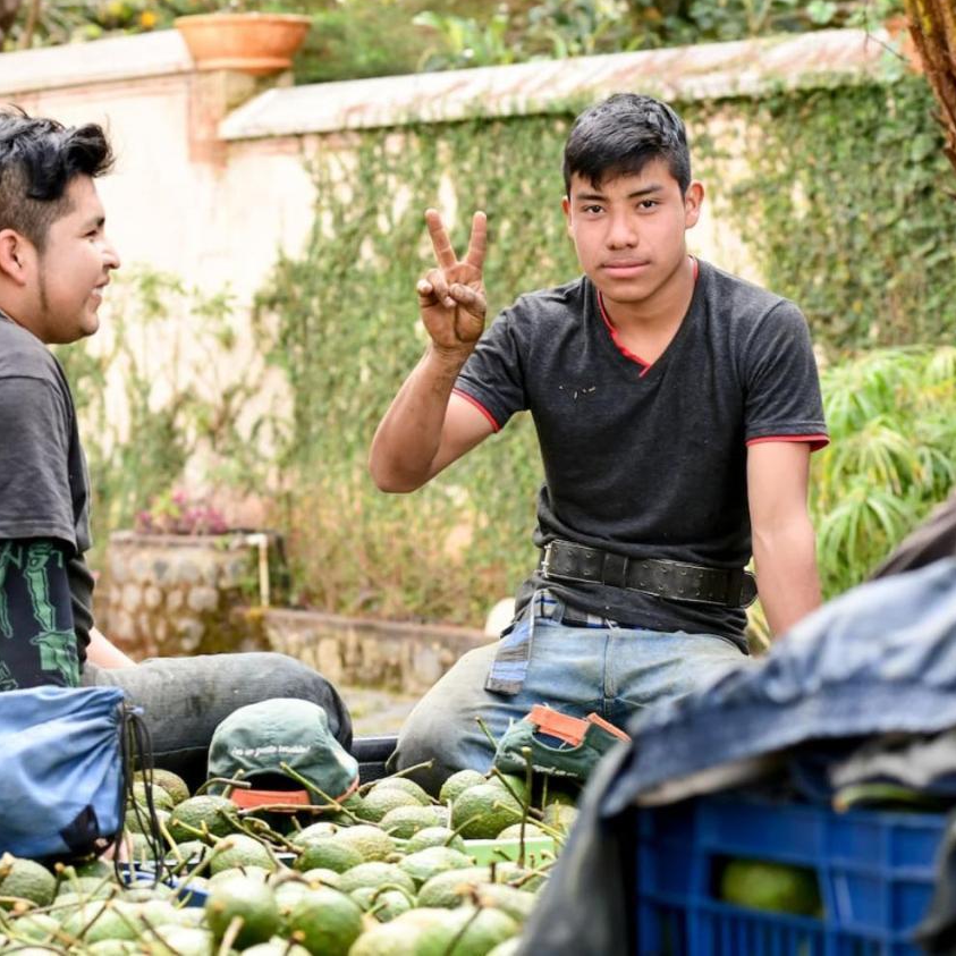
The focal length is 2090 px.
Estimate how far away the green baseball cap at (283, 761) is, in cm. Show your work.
Edges: (207, 761), (358, 762)
Actual size ≈ 26.9 cm
Size in the image = sqrt((358 - 207)^2 + (762 - 761)^2) = 151 px
Depth = focal length * actual size / size in the image = 2090 * 26.9 / 151 = 372.3 cm
